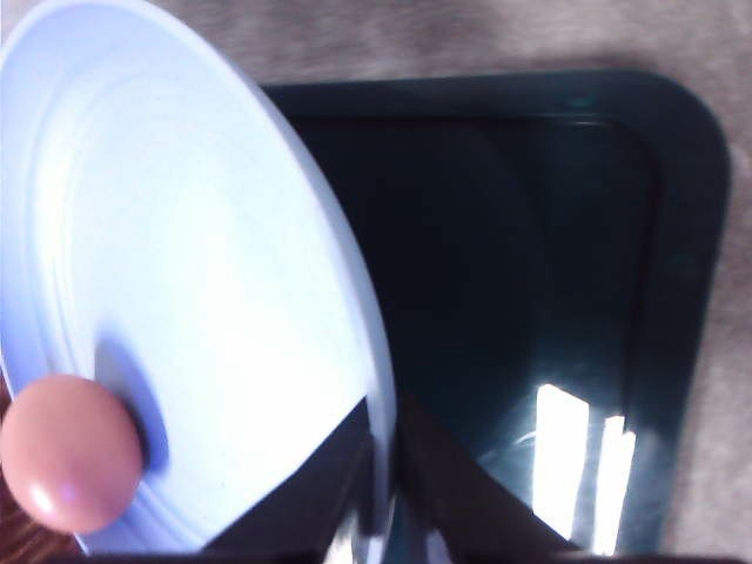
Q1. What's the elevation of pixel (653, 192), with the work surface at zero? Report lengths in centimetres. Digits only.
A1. 0.0

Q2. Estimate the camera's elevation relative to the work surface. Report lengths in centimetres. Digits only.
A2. 13.2

